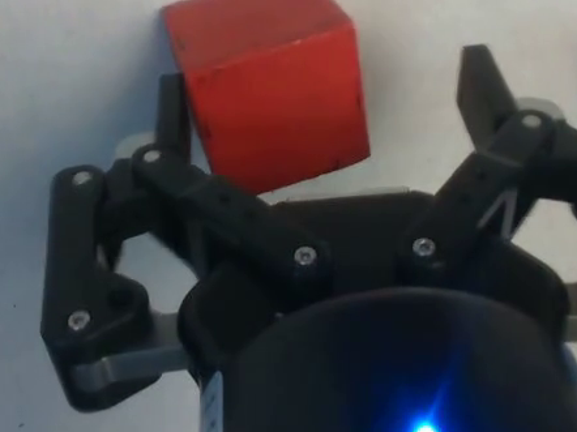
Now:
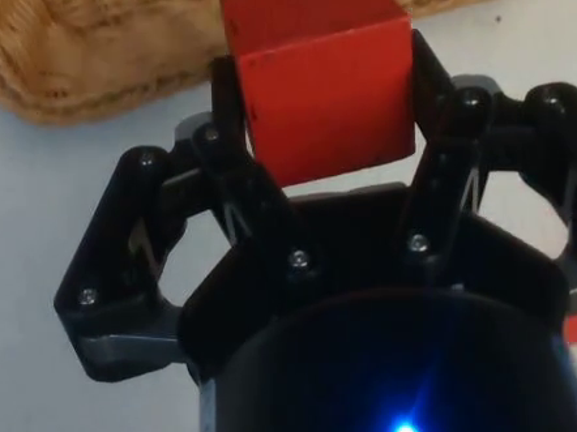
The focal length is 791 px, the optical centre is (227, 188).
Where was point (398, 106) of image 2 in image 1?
moved
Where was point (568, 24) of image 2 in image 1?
out of view
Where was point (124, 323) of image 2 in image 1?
moved
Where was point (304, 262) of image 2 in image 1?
moved
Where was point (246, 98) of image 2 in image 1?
moved
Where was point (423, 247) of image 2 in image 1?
moved
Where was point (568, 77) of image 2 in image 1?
out of view
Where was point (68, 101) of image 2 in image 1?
out of view
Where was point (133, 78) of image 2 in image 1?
out of view
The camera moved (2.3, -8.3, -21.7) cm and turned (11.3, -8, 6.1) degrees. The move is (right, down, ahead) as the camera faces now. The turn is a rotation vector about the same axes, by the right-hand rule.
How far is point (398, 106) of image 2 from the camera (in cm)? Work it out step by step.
In image 1: it moved, so can't triangulate
Depth by eye ~ 21.4 cm
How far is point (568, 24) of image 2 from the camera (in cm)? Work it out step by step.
In image 1: out of view, so can't triangulate
Depth by eye ~ 43.9 cm
